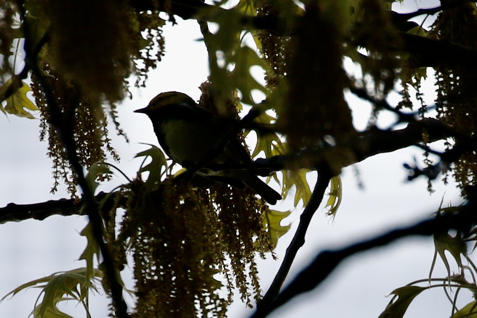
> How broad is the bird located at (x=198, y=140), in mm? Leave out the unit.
45
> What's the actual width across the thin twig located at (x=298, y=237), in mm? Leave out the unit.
6
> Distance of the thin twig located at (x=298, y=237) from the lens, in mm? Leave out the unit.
531
